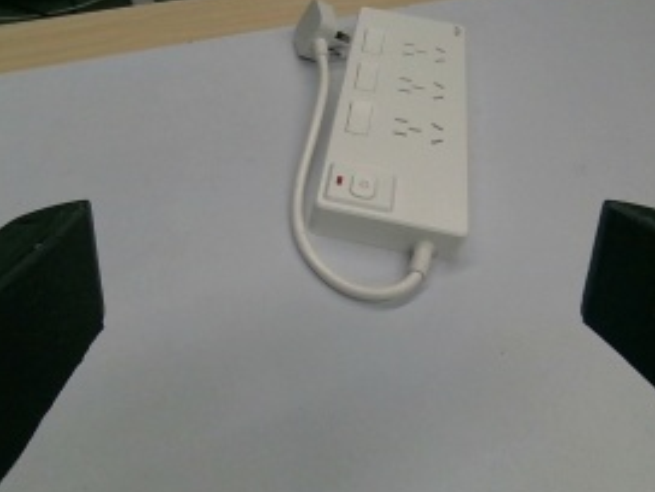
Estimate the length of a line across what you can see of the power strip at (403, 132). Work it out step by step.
True span ≈ 8.4 cm
Endpoints: (333, 118), (465, 145)
Apparent span = √((465 - 333)² + (145 - 118)²) = 135 px
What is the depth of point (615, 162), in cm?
36.6
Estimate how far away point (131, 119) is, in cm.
34.5
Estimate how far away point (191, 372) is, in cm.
24.5
